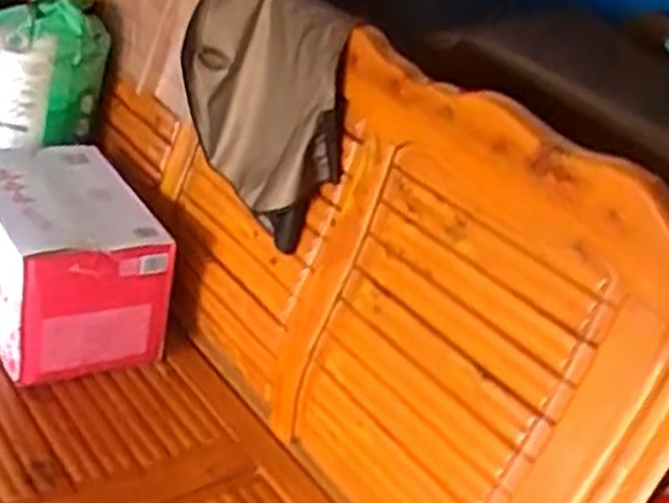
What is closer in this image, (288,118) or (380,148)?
(380,148)

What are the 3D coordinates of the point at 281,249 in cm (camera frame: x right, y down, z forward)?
(-8.5, -0.3, 144.3)

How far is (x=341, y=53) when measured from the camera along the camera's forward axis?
1293mm

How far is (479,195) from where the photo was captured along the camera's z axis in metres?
1.161

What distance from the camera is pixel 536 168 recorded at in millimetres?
1056

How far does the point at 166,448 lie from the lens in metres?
1.414

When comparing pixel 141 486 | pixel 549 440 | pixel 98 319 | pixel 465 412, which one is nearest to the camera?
pixel 549 440

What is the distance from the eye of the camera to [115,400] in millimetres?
1480

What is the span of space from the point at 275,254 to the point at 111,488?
17.10 inches

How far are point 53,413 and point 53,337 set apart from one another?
4.83 inches

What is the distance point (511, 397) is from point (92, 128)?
0.986 meters

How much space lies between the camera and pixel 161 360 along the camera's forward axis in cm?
158.1

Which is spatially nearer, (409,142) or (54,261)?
(409,142)

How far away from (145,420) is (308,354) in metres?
0.299

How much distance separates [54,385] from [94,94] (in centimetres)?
59.0

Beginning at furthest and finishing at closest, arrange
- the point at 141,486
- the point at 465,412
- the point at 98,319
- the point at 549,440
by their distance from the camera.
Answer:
1. the point at 98,319
2. the point at 141,486
3. the point at 465,412
4. the point at 549,440

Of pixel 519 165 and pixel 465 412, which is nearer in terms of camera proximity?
pixel 519 165

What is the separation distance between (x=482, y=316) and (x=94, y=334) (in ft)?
2.141

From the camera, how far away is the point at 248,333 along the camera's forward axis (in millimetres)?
1540

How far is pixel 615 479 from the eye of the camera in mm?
973

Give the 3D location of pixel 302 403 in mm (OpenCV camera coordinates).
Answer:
(-50, 235, 1398)

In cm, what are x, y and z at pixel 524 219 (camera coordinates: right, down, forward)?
(22.9, -3.8, 109.9)

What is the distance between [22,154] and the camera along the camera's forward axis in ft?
5.260
